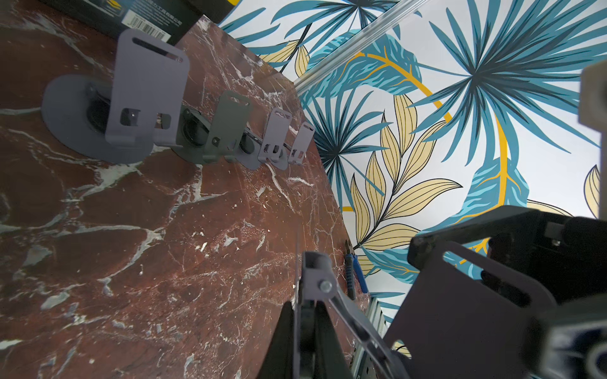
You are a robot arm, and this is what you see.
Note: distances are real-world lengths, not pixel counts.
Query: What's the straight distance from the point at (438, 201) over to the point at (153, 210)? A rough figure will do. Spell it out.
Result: sixty-six centimetres
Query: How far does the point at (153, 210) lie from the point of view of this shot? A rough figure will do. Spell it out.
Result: twenty-two centimetres
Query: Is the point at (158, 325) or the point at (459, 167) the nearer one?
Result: the point at (158, 325)
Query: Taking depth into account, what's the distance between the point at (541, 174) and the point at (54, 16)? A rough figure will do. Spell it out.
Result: eighty-seven centimetres
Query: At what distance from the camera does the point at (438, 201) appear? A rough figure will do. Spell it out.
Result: sixty centimetres
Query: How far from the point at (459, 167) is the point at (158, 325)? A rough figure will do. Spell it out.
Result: sixty-nine centimetres
